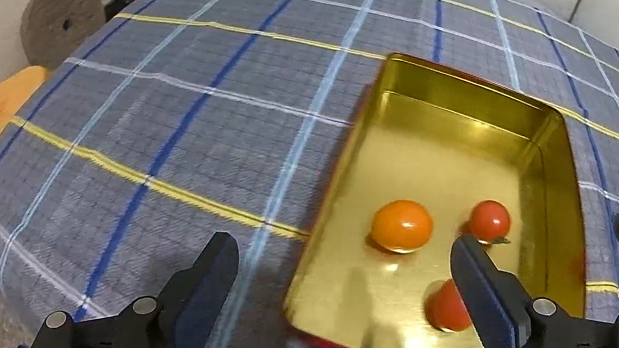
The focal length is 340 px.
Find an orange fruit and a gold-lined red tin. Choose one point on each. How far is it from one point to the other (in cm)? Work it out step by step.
Orange fruit: at (401, 225), depth ≈ 19.8 cm
Gold-lined red tin: at (554, 192), depth ≈ 24.2 cm
Offset in the image plane ≈ 14.3 cm
Depth offset = 24.2 − 19.8 = 4.4 cm
Straight-line distance = √(offset in the image plane² + depth offset²) = √(14.3² + 4.4²) = 15.0 cm
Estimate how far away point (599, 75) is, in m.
0.426
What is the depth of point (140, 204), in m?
0.217
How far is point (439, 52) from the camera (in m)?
0.384
